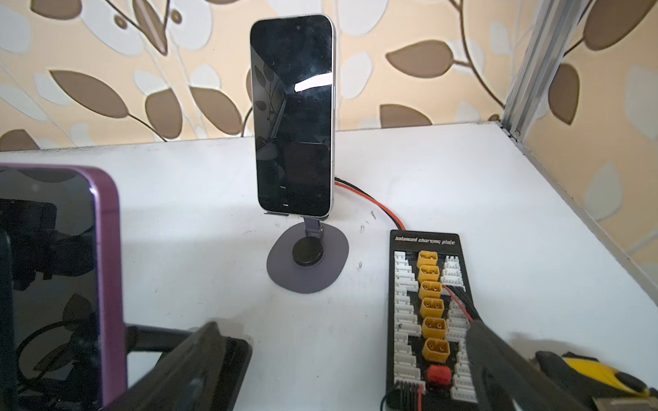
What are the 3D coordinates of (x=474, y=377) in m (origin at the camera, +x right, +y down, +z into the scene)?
(0.052, 0.057, 0.087)

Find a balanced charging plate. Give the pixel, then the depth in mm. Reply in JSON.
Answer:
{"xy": [430, 312], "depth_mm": 189}

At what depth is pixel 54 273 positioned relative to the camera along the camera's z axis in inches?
3.91

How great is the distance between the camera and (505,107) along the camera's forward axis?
425 millimetres

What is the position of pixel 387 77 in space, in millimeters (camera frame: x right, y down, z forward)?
(101, -206, 409)

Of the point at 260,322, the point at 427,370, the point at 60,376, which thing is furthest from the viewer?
the point at 260,322

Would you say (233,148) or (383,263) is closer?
(383,263)

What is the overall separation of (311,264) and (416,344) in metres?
0.115

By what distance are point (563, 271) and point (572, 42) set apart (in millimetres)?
325

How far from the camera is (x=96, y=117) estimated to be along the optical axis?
501 mm

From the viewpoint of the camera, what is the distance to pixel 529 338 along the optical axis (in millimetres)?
186

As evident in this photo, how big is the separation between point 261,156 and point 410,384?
195 millimetres

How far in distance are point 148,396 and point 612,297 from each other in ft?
1.034

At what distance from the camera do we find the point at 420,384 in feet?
0.535

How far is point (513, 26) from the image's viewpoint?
0.344m

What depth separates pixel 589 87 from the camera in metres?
0.303

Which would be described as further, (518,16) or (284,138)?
(518,16)

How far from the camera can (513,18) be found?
0.338 metres
